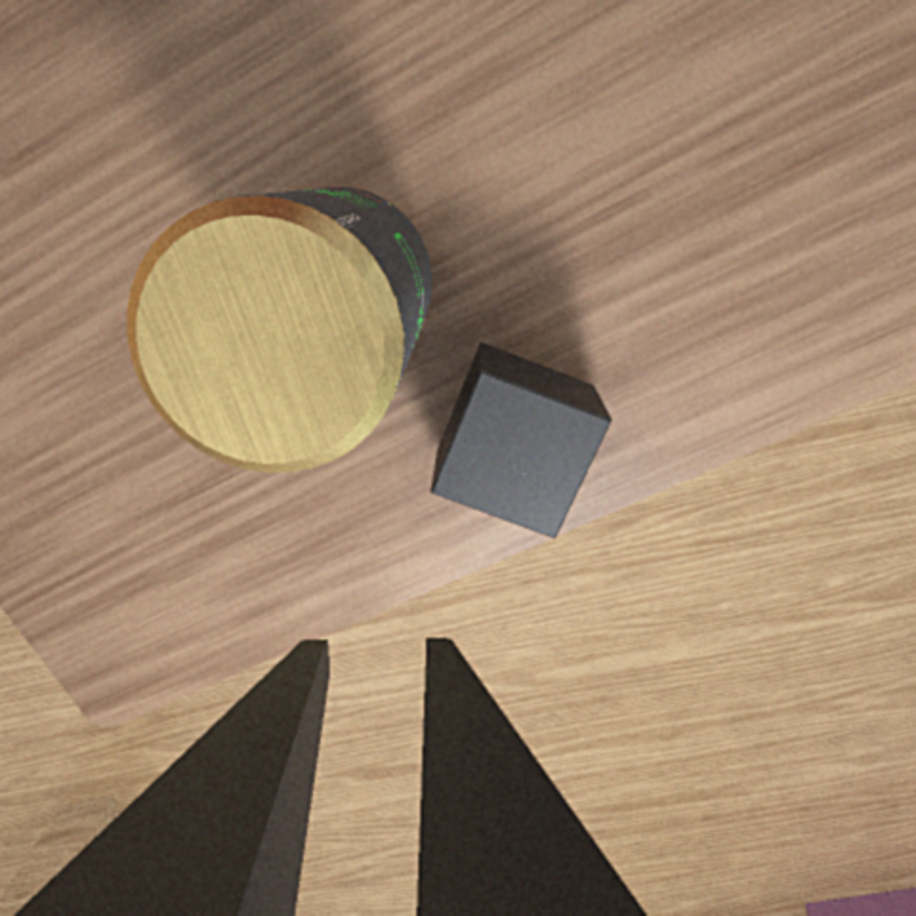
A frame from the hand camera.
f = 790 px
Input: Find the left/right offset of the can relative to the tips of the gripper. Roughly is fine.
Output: 3cm left
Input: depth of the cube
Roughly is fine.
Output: ~27cm
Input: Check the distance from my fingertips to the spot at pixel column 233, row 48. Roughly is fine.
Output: ~24cm
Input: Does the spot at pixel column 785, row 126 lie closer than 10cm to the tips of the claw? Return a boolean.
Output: False
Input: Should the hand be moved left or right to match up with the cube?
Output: Right
